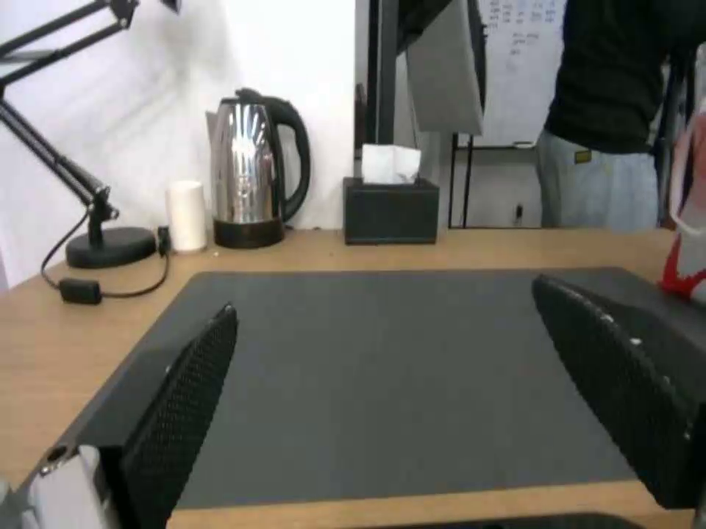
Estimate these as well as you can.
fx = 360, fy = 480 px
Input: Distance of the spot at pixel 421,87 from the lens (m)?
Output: The spot at pixel 421,87 sits about 1.722 m away.
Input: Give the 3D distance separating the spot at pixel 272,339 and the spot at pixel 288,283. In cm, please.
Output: Approximately 14.1 cm.
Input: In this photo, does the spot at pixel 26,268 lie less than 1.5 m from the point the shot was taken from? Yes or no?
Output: Yes
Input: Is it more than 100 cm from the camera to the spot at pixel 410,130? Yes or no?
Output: Yes
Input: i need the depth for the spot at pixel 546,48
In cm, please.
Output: The camera is 219.2 cm from the spot at pixel 546,48.
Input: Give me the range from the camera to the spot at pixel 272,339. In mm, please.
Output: 403 mm, roughly.
